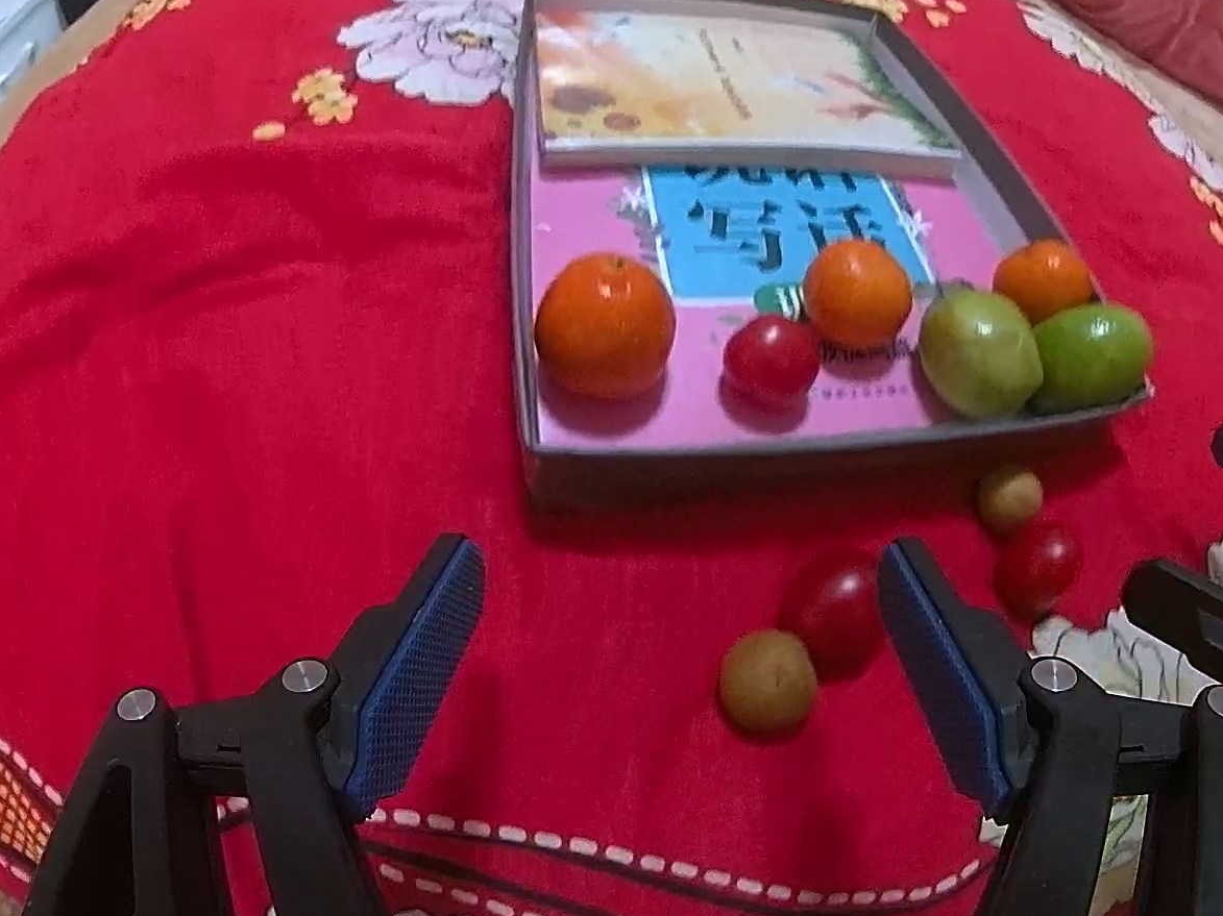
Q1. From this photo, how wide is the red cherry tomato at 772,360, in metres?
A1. Around 0.029 m across.

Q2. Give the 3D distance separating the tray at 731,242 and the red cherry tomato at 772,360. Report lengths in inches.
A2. Around 2.9 in.

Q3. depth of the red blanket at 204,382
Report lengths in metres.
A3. Maybe 0.175 m.

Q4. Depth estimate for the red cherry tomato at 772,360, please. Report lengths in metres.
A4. 0.188 m.

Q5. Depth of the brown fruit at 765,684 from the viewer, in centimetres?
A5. About 14.6 cm.

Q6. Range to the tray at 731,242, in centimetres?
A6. Roughly 24.3 cm from the viewpoint.

